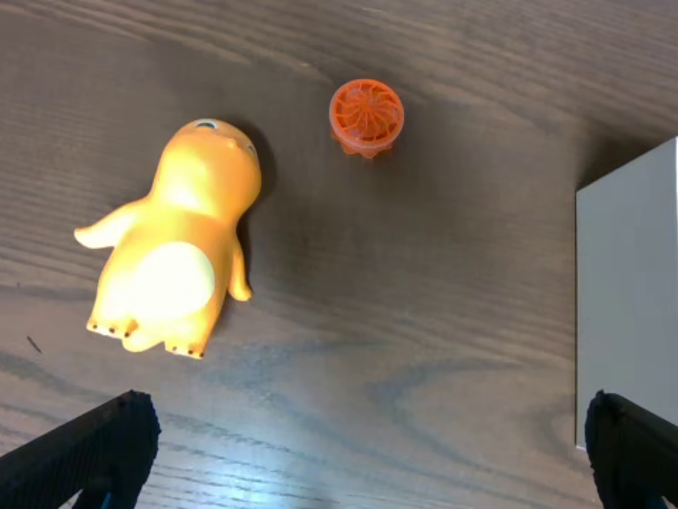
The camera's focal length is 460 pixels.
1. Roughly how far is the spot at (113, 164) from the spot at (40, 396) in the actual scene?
15.5 cm.
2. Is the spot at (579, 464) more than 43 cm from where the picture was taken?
No.
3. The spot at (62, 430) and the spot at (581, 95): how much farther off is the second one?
27.7 cm.
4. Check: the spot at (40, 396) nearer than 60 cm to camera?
Yes.
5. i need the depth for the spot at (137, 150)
32.4 cm.
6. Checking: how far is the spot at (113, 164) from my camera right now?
32.1 cm.
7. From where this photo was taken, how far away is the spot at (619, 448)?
7.8 cm.
